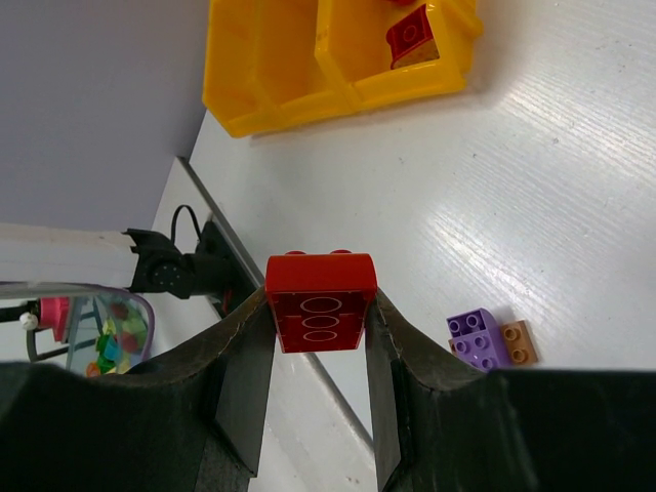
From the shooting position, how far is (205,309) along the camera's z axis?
0.675m

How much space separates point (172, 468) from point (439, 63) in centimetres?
32.6

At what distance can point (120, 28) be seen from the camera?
598 mm

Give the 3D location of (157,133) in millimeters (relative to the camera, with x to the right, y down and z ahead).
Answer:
(-324, -200, 726)

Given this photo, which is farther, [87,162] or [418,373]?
[87,162]

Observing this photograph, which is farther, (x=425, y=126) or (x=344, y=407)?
(x=344, y=407)

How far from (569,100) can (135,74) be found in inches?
24.98

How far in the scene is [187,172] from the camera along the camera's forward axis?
73.1 cm

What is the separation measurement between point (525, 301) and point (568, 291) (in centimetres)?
3.1

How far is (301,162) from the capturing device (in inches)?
19.88

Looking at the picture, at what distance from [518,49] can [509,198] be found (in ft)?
0.388

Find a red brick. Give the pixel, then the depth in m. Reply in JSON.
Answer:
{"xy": [320, 299], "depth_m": 0.127}

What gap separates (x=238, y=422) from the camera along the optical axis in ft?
0.294

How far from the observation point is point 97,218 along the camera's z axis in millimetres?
766

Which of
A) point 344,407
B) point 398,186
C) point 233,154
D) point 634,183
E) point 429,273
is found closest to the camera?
point 634,183

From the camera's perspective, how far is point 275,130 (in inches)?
21.61

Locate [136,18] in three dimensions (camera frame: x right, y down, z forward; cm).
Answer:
(-30.1, -34.1, 60.3)

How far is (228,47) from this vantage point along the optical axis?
1.770 ft
